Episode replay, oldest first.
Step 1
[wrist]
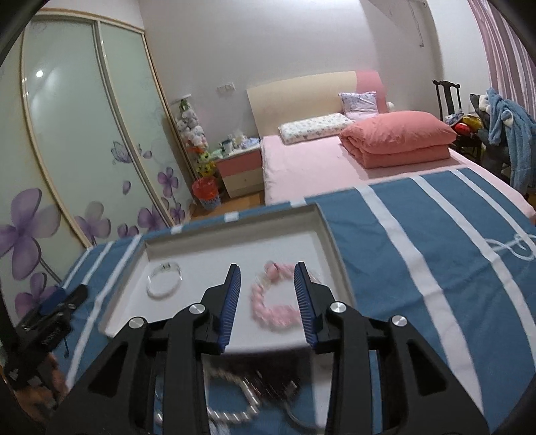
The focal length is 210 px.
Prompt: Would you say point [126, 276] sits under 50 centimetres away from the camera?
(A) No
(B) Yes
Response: B

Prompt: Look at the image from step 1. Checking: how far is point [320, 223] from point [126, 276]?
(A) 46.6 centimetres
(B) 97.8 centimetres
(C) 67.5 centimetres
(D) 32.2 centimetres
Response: D

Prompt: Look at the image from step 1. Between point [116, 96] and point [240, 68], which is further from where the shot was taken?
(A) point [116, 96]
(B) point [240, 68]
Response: B

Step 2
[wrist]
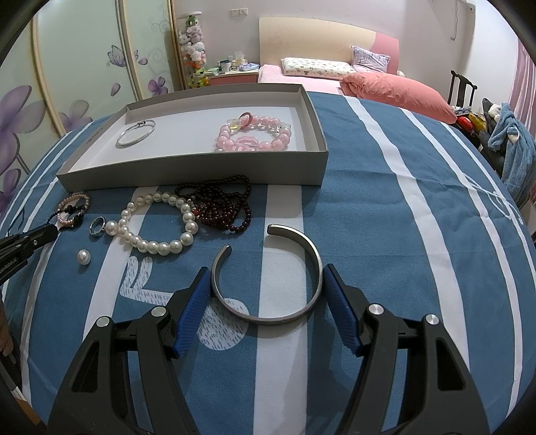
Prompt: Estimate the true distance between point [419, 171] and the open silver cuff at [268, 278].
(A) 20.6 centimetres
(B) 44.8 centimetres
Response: A

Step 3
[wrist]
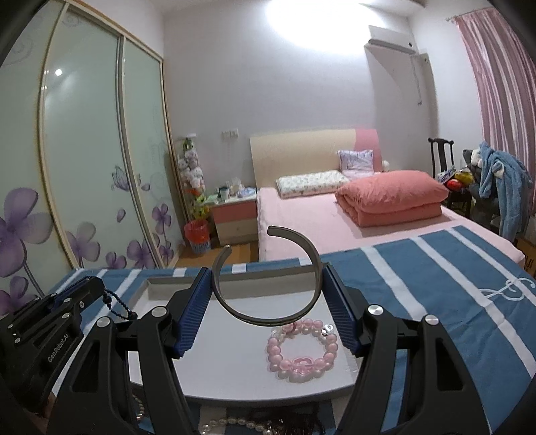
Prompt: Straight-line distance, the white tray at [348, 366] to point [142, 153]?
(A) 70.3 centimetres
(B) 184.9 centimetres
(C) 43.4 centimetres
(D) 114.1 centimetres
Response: B

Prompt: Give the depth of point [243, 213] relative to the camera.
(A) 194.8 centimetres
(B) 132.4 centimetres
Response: A

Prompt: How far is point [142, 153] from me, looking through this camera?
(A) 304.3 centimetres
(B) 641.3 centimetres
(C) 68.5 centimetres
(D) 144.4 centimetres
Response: D

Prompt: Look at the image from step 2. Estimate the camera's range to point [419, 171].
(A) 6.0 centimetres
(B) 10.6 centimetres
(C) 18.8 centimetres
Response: C

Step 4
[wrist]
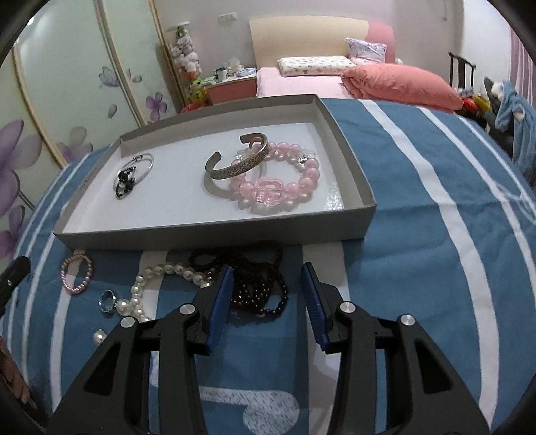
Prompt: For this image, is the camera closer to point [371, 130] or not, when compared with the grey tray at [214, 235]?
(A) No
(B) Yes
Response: A

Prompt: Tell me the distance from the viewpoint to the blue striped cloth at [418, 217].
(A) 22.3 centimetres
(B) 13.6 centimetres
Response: B

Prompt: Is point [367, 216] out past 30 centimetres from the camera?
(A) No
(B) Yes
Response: A

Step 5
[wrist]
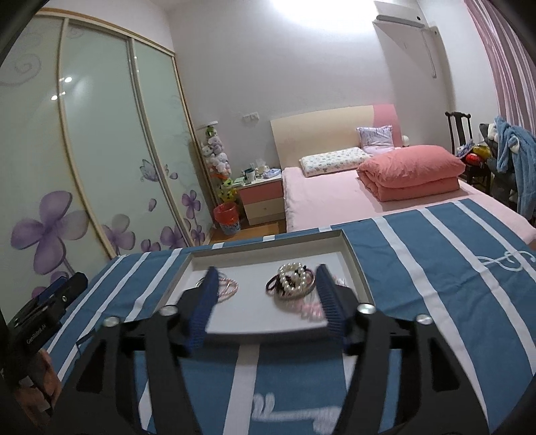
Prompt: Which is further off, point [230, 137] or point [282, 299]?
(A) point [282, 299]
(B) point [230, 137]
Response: B

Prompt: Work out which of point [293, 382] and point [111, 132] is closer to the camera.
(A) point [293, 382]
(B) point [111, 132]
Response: A

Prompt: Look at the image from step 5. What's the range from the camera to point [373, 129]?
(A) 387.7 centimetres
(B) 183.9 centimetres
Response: B

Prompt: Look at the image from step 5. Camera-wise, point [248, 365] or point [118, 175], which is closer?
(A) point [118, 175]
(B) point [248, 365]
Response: B

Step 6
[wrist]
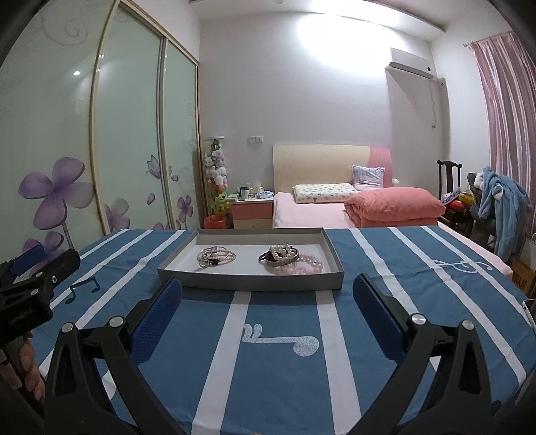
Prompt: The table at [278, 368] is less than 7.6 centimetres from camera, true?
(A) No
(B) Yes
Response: A

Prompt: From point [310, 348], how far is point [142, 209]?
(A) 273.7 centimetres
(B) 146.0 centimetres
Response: B

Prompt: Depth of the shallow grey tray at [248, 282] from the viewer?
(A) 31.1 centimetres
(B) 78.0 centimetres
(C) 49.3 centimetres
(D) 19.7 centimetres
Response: A

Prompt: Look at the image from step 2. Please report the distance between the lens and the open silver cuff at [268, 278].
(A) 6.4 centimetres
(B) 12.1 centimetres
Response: B

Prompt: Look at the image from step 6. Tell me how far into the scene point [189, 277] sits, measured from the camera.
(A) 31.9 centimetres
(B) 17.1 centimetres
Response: A

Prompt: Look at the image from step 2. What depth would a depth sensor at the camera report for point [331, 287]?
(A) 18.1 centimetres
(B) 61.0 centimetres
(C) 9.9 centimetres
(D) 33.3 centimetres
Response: C

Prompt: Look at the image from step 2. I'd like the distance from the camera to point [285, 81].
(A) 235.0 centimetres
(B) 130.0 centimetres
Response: B

